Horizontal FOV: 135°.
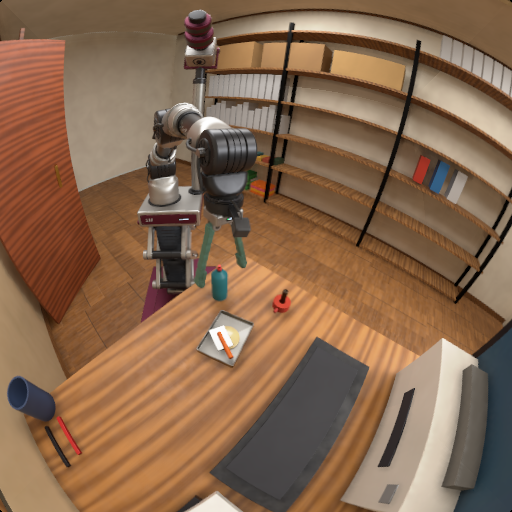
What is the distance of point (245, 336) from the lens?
0.706m

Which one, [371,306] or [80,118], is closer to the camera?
[371,306]

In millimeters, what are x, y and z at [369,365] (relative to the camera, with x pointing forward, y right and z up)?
(645, 412, -397)

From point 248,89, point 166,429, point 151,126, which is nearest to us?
point 166,429

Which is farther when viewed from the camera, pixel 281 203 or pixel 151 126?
pixel 151 126

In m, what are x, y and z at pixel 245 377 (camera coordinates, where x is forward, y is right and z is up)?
(0.596, -0.032, -0.373)

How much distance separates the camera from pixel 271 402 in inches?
20.48

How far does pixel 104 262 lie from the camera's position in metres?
1.843

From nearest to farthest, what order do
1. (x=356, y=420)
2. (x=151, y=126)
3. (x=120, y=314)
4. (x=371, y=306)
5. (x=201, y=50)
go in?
(x=356, y=420) < (x=201, y=50) < (x=120, y=314) < (x=371, y=306) < (x=151, y=126)

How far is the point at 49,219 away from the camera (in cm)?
109.0

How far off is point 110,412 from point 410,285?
9.245 ft

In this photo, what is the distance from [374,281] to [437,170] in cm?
142.0

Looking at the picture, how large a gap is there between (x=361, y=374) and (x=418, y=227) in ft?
7.234

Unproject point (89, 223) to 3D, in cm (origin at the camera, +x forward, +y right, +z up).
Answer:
(231.4, -224.9, 43.9)

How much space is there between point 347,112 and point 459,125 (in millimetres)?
1383

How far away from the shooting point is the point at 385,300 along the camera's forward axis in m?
1.895

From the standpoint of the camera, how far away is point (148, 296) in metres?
1.404

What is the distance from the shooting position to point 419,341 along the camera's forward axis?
152.0 centimetres

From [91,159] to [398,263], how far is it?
5.330 m

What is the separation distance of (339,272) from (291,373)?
171.5 cm

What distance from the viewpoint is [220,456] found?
1.303 ft

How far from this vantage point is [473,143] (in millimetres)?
1279
